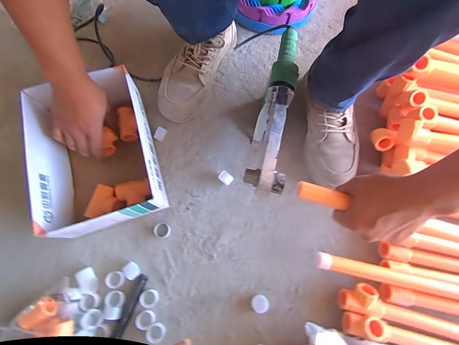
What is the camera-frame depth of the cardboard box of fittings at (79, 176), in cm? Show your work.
Edge pixels: (44, 83), (83, 236)
True span across the line of sight: about 30.4 cm
Apparent span = sqrt((83 - 44)^2 + (236 - 83)^2) = 158 px
Focal length: about 240 px
Distance from the camera = focal length * true span / apparent span = 240 * 30.4 / 158 = 46.2 cm
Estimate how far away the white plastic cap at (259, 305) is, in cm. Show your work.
Edge pixels: (260, 294), (260, 313)
True span across the line of sight: about 3.6 cm
Apparent span = 313 - 294 = 19 px
Distance from the camera = focal length * true span / apparent span = 240 * 3.6 / 19 = 45.5 cm
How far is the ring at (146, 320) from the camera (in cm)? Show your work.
Edge pixels: (134, 320), (155, 320)
True span across the line of sight: about 3.7 cm
Apparent span = 155 - 134 = 21 px
Distance from the camera = focal length * true span / apparent span = 240 * 3.7 / 21 = 42.3 cm
